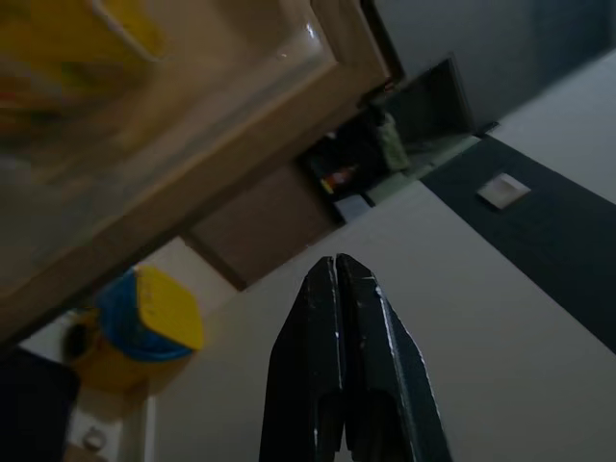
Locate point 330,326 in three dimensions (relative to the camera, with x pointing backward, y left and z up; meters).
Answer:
(-0.078, -0.004, -0.019)

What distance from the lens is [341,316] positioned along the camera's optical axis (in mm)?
83

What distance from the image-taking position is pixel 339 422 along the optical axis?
0.069 meters

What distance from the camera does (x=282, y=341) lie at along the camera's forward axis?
0.081 meters

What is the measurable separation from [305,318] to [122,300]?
979 millimetres

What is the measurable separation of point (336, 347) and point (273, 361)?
15 millimetres

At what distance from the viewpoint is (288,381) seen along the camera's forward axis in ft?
0.236

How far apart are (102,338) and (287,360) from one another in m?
0.990

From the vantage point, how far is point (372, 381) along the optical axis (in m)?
0.068

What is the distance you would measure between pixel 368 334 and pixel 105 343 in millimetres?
989

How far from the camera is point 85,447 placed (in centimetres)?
85.8

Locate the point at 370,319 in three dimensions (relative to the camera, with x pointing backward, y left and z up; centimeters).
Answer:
(-7.9, -1.2, -1.8)

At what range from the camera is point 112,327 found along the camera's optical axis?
35.88 inches

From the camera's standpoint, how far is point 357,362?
0.073 meters

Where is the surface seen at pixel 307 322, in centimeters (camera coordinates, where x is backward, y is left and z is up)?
(-7.8, 0.1, -1.8)

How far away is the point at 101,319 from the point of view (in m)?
0.934
